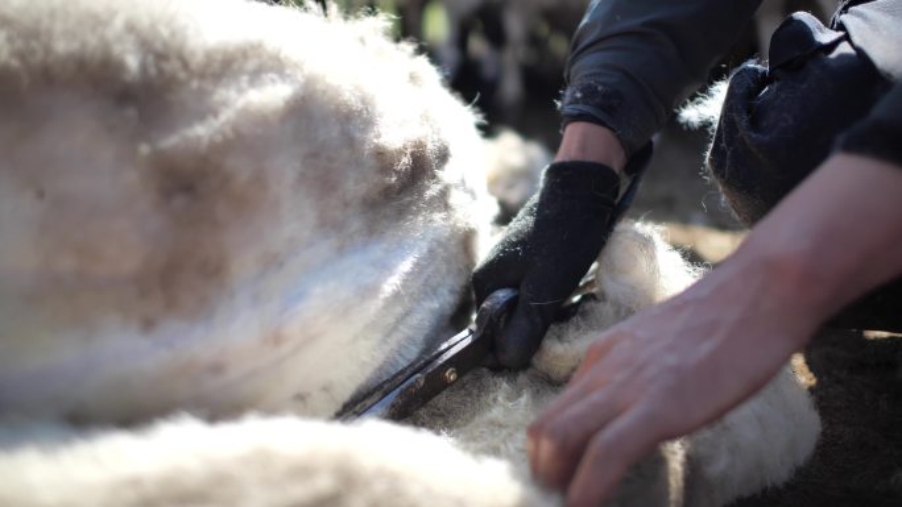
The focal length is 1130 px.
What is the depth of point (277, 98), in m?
0.789
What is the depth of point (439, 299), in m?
0.895
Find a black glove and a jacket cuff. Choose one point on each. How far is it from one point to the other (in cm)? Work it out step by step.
Black glove: at (550, 250), depth ≈ 88.7 cm
Jacket cuff: at (611, 109), depth ≈ 93.3 cm
Offset across the image ≈ 12.9 cm
Depth offset = 93.3 - 88.7 = 4.6 cm
Straight-line distance = √(offset across the image² + depth offset²) = √(12.9² + 4.6²) = 13.7 cm
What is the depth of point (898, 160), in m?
0.667
